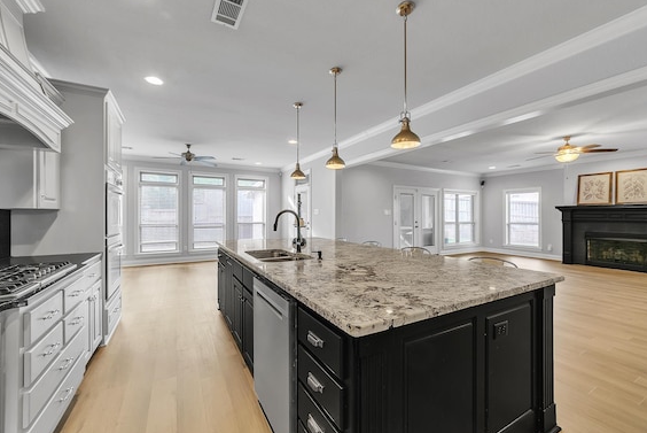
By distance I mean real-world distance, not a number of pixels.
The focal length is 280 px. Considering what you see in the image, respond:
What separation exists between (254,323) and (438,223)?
760 cm

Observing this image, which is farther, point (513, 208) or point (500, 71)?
point (513, 208)

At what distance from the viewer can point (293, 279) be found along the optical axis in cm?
157

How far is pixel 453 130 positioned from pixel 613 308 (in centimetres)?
329

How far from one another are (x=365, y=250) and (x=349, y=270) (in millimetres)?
1006

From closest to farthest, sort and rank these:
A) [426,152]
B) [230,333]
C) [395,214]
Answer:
1. [230,333]
2. [426,152]
3. [395,214]

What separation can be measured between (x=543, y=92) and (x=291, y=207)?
6506mm

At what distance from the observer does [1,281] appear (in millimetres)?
1407

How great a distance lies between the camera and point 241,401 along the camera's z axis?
6.54 ft

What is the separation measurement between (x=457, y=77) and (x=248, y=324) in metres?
3.21

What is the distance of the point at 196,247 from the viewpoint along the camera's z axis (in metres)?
7.79

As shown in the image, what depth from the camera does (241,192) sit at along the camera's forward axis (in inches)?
331

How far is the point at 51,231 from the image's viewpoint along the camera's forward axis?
7.98ft

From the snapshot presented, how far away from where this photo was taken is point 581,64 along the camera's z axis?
2.42 m

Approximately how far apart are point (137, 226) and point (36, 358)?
257 inches

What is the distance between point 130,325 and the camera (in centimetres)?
325

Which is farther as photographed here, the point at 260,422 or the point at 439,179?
the point at 439,179

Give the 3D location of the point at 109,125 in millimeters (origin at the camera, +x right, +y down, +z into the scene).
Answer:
(-2142, -905, 2733)

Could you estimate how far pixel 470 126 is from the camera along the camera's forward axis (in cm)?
333

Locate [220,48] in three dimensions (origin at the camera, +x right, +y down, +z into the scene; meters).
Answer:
(-0.92, -1.49, 2.46)

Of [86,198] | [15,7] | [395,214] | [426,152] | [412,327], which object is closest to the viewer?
[412,327]

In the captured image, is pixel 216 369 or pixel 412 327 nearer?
pixel 412 327

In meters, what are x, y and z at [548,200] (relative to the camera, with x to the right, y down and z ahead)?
(6.20, -0.45, 8.06)
